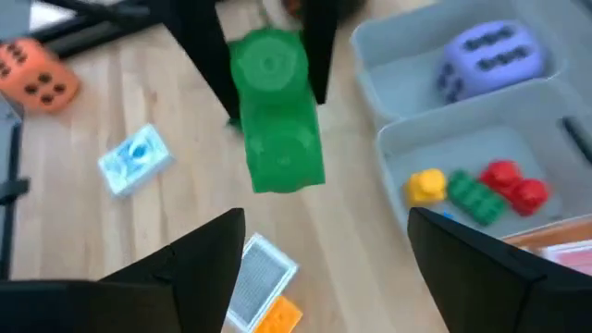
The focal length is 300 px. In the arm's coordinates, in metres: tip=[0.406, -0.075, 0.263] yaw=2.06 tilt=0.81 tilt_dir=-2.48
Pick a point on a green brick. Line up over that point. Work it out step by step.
Green brick: pixel (472, 195)
Where the gripper would land: (347, 278)
Gap right in the picture ≈ 0.142 m
Gap up in the picture ≈ 0.081 m
Picture right, in the arm's axes = (cos(yaw), sin(yaw)) = (cos(2.06), sin(2.06)) = (-0.470, 0.883)
Picture up, in the arm's axes = (-sin(yaw), cos(yaw)) = (-0.883, -0.470)
Move = gap right × picture right + gap up × picture up = 0.142 × (-0.470, 0.883) + 0.081 × (-0.883, -0.470) = (-0.138, 0.087) m
Target = tip + move = (0.406, -0.075) + (-0.138, 0.087) = (0.268, 0.012) m
Distance to move = √((-0.138)² + 0.087²) = 0.163 m
Already lined up (within 0.02 m)? 0.163 ≥ 0.02, so no
